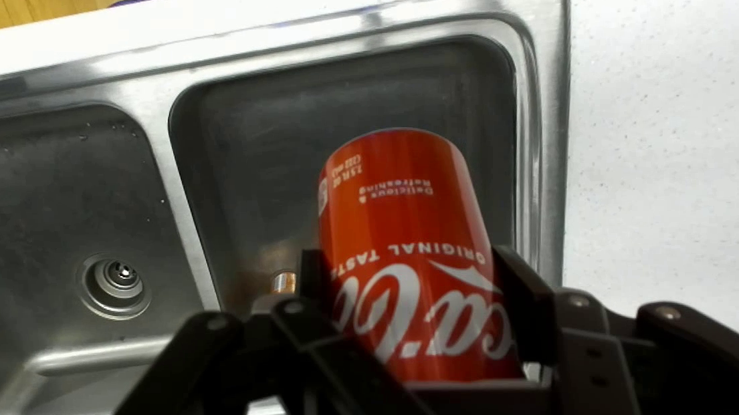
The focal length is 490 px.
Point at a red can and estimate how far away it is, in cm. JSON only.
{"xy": [416, 299], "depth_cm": 12.8}
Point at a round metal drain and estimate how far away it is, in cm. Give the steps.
Location: (110, 283)
Edges: (84, 260), (138, 314)
Size in pixels = sqrt((138 - 84)^2 + (314 - 260)^2) = 76 px
Physical size ≈ 11.4 cm
Distance from the camera = focal length * physical size / size in pixels = 490 * 11.4 / 76 = 73.5 cm
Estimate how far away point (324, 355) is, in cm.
9.8
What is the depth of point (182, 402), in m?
0.09
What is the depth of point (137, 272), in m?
0.73
